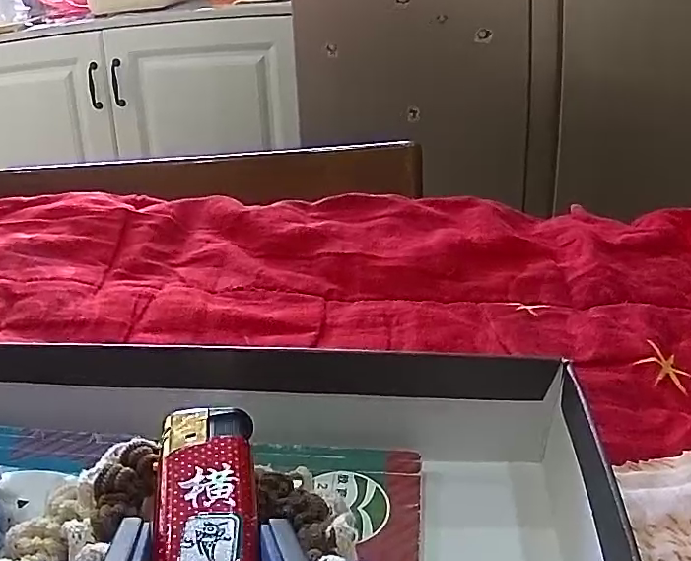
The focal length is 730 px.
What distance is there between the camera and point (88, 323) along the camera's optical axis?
1.036 ft

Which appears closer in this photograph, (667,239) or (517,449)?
(517,449)

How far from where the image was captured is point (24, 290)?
1.128 feet

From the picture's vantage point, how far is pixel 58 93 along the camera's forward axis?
62.72 inches

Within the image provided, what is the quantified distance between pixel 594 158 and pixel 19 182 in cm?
97.6

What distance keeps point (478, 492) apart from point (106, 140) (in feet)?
5.212

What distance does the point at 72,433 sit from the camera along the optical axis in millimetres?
236

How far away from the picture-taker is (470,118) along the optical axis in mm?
1219

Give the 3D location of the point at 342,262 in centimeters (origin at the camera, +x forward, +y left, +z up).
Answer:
(36.9, 0.1, 0.9)

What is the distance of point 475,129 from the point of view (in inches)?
48.25

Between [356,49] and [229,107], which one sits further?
[229,107]

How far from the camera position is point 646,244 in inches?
15.33

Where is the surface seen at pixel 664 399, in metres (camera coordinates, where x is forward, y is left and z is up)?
(0.267, -0.127, -0.043)

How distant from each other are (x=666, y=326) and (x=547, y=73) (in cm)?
95.7

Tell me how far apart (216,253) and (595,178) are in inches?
39.76

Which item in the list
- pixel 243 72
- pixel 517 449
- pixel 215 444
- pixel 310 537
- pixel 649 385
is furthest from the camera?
pixel 243 72

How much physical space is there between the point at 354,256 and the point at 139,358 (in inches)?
6.27

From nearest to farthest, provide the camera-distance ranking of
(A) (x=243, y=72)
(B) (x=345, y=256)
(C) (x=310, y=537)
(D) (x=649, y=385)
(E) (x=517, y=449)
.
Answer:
(C) (x=310, y=537) → (E) (x=517, y=449) → (D) (x=649, y=385) → (B) (x=345, y=256) → (A) (x=243, y=72)

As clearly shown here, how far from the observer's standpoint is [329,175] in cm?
52.3

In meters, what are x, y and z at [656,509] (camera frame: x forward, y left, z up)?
(0.217, -0.104, -0.070)

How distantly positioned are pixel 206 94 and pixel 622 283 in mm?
1375

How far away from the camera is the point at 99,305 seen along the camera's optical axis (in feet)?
1.079

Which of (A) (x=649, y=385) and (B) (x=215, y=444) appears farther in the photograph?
(A) (x=649, y=385)
